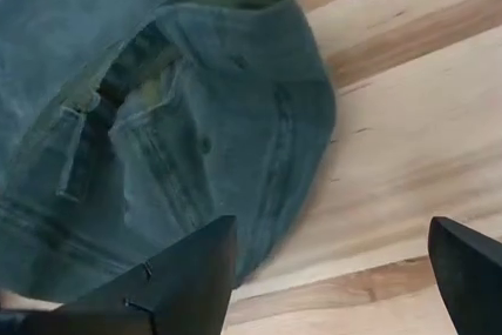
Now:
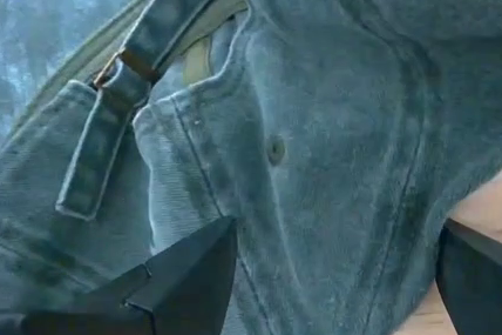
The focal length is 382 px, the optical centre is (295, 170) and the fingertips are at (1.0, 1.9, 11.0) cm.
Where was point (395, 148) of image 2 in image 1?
[275, 139]
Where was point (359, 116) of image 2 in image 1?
[253, 122]
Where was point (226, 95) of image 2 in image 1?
[173, 113]
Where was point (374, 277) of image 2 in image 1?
[266, 211]
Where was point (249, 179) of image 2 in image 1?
[190, 163]
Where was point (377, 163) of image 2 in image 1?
[266, 149]
